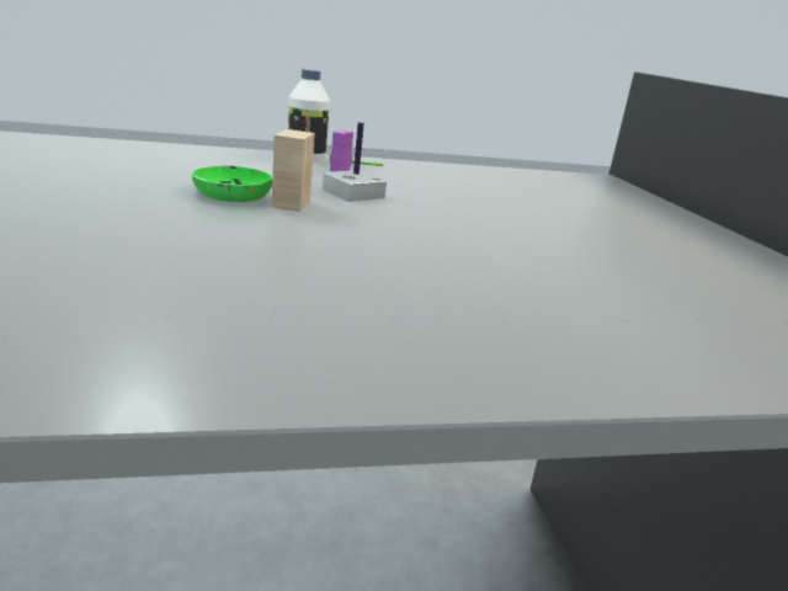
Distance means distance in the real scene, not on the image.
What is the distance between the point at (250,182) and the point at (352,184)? 13.5 centimeters
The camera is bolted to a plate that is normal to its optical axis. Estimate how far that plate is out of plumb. 23 deg
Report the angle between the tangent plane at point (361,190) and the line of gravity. 1 deg
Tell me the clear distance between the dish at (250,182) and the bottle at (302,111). 18.1 centimeters
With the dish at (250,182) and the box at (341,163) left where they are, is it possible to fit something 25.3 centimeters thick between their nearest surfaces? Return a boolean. false
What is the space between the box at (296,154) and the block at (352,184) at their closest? 5.0 centimeters
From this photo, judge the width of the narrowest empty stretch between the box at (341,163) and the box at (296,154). 18.0 centimeters
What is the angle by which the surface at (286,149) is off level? 90 deg
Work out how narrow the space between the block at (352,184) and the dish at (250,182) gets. 7.6 centimeters
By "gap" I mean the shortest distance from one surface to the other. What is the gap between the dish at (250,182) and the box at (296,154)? 1.1 centimeters
